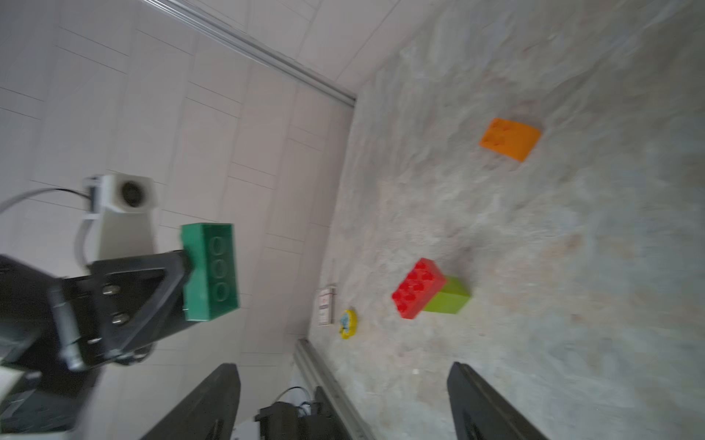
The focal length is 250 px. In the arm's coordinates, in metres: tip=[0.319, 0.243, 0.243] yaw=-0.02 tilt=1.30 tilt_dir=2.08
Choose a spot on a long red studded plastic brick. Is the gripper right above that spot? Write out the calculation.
Long red studded plastic brick: pixel (424, 280)
Going straight down, the gripper lands at: (602, 381)
Gap right in the picture ≈ -0.097 m
Gap up in the picture ≈ 0.093 m
Picture right, in the arm's axes = (cos(yaw), sin(yaw)) = (cos(-0.02), sin(-0.02)) = (1.000, -0.020)
Picture up, in the arm's axes = (-sin(yaw), cos(yaw)) = (0.020, 1.000)
Move = gap right × picture right + gap up × picture up = -0.097 × (1.000, -0.020) + 0.093 × (0.020, 1.000) = (-0.095, 0.095) m
Goal = tip + move = (0.319, 0.243) + (-0.095, 0.095) = (0.224, 0.338) m
Distance to move = √((-0.095)² + 0.095²) = 0.134 m
Lined up (within 0.02 m)? 0.134 ≥ 0.02, so no
